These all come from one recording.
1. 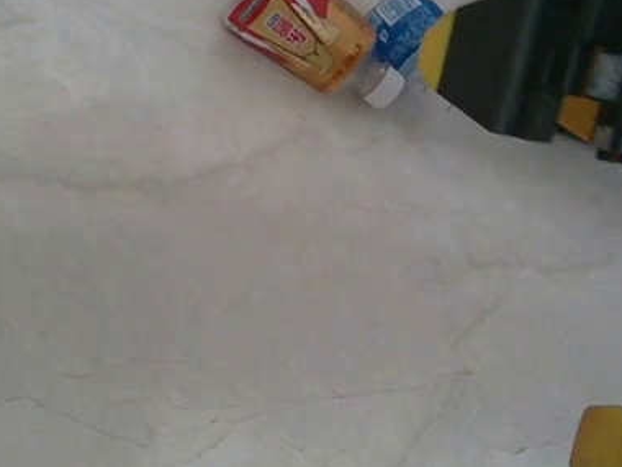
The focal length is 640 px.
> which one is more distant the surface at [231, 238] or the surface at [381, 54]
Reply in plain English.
Of the surface at [231, 238] and the surface at [381, 54], the more remote from the camera is the surface at [381, 54].
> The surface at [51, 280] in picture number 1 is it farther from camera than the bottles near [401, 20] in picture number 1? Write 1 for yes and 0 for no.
0
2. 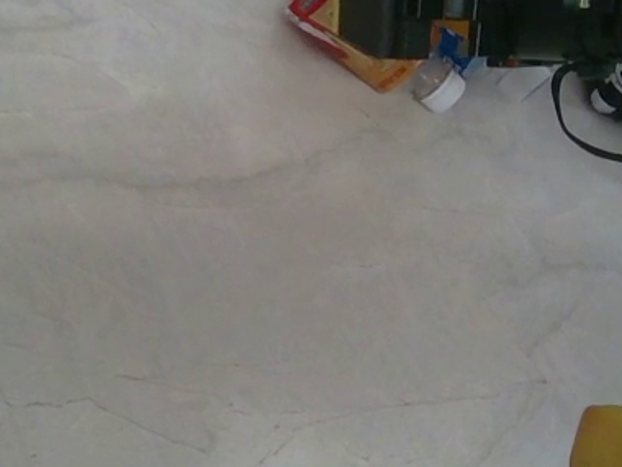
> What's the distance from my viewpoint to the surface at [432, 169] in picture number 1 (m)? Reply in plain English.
Seen from the camera, the surface at [432, 169] in picture number 1 lies at a depth of 0.489 m.
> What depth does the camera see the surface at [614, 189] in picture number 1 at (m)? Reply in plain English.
The range from the camera to the surface at [614, 189] in picture number 1 is 0.588 m.
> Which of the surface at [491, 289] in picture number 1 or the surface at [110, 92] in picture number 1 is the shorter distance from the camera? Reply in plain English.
Depth-wise, of the surface at [491, 289] in picture number 1 and the surface at [110, 92] in picture number 1, the nearer is the surface at [110, 92] in picture number 1.
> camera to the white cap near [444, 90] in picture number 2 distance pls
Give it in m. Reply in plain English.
The depth of the white cap near [444, 90] in picture number 2 is 0.450 m.
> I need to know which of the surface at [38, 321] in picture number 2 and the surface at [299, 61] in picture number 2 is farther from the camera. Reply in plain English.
Of the pair the surface at [38, 321] in picture number 2 and the surface at [299, 61] in picture number 2, the one farther out is the surface at [299, 61] in picture number 2.
